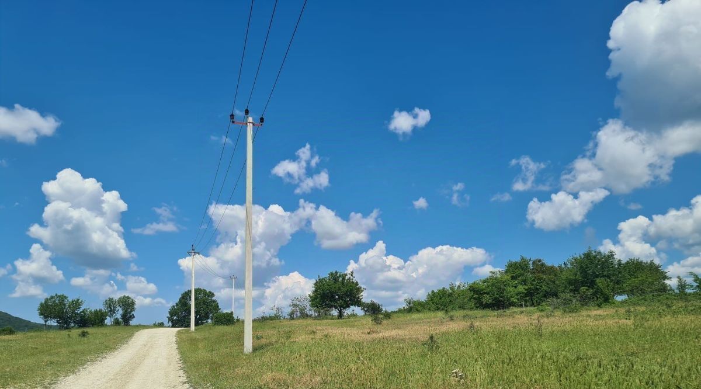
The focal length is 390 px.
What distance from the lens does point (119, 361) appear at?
930 inches

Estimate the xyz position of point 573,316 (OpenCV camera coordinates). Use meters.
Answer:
(17.29, 9.47, 30.48)

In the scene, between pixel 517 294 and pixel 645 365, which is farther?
pixel 517 294

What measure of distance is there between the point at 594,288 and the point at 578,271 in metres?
6.76

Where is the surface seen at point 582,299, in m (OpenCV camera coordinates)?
(34.45, 15.64, 58.44)

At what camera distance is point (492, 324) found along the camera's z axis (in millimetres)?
28484

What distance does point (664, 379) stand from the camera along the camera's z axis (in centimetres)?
946

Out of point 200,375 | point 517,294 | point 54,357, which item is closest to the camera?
point 200,375

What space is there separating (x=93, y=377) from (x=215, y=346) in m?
10.1

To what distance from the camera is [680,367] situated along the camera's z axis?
10477 mm

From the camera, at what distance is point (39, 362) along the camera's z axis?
2227 cm

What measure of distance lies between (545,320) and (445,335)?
35.9 ft

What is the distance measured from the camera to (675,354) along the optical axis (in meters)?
12.3

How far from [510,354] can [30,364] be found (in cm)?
2472

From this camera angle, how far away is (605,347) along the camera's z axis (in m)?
14.7

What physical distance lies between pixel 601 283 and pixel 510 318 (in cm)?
4010

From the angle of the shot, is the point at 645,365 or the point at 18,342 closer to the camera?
the point at 645,365

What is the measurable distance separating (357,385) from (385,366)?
2190mm

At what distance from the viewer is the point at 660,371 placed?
9992 millimetres

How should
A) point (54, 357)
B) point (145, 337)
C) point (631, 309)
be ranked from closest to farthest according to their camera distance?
point (54, 357), point (631, 309), point (145, 337)

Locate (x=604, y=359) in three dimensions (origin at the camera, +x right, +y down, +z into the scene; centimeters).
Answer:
(757, 491, 1172)

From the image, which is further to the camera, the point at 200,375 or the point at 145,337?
the point at 145,337

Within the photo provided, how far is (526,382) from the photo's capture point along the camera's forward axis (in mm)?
9805
